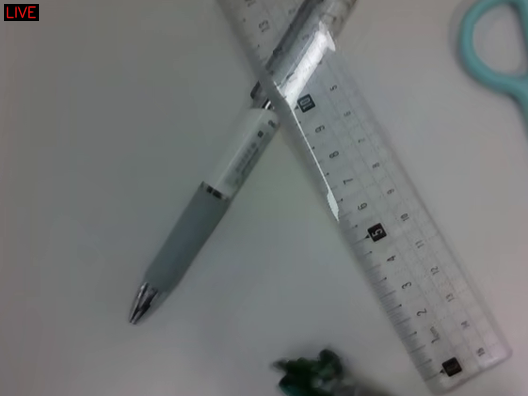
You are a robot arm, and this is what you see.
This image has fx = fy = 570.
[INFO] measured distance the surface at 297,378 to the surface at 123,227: 8.0 cm
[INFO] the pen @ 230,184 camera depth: 19.7 cm
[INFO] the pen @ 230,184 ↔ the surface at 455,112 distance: 8.0 cm
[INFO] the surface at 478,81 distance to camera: 19.2 cm
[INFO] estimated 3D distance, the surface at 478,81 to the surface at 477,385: 10.0 cm
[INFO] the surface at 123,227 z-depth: 20.5 cm
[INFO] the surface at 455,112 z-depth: 19.3 cm
